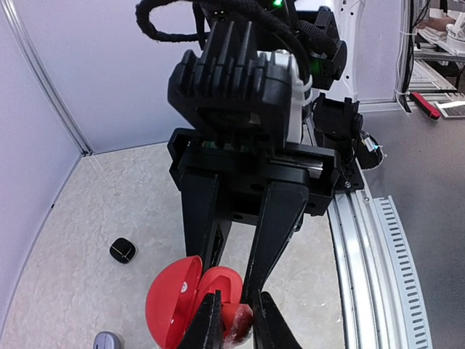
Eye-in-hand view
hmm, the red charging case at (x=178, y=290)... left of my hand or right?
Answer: left
